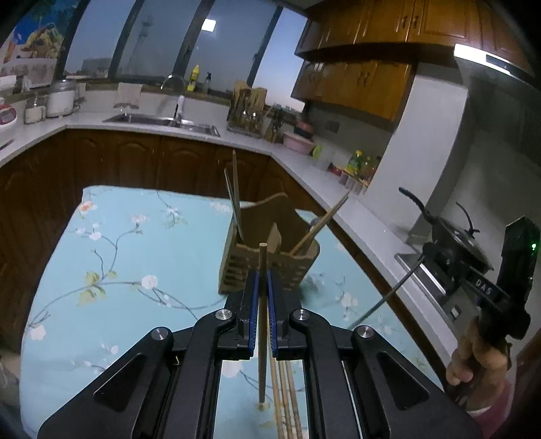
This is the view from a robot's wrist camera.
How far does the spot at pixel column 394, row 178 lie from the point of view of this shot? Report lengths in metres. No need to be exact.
around 0.83 metres
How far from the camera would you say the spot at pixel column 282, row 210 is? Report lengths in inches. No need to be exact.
around 14 inches
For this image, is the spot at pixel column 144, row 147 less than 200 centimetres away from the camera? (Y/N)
Y
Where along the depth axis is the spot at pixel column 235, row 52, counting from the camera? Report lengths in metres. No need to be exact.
around 1.43 metres
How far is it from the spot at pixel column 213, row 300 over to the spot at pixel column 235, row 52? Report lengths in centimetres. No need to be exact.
around 200 centimetres
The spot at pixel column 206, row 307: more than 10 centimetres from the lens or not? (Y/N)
Y
